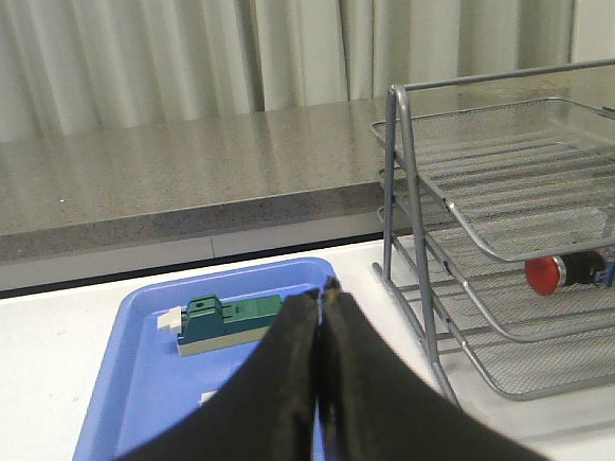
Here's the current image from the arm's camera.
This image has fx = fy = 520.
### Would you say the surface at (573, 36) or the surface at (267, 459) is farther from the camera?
surface at (573, 36)

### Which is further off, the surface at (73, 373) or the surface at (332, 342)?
surface at (73, 373)

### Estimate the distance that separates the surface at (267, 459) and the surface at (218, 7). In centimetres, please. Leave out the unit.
123.6

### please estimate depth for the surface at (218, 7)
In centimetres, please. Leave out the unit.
116.3

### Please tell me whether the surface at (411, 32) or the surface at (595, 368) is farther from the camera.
surface at (411, 32)

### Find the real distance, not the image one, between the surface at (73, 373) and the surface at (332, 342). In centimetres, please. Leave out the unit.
55.7

